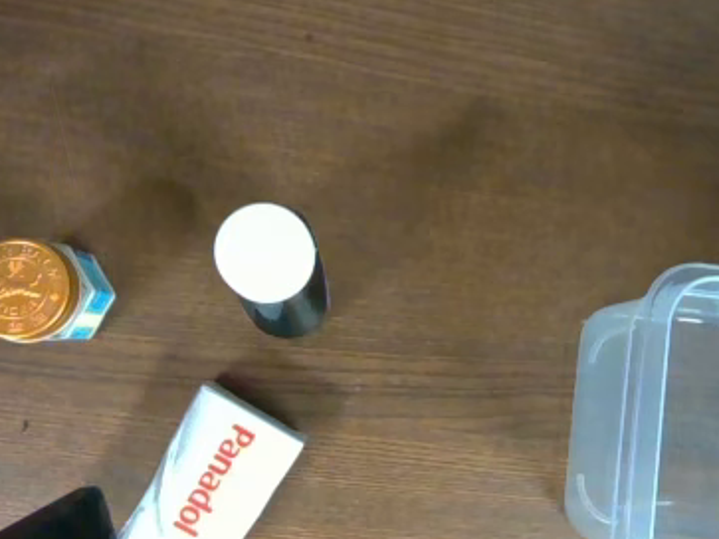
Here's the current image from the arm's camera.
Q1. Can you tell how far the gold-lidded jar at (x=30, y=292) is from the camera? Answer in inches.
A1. It's about 9.6 in away.

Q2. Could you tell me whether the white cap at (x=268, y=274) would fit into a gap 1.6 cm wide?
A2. Nope.

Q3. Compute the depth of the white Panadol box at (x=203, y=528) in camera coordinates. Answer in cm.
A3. Close to 26.2 cm.

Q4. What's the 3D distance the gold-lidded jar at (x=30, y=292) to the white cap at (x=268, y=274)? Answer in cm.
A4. That's roughly 11.2 cm.

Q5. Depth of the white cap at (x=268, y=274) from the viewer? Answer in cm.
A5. The camera is 19.8 cm from the white cap at (x=268, y=274).

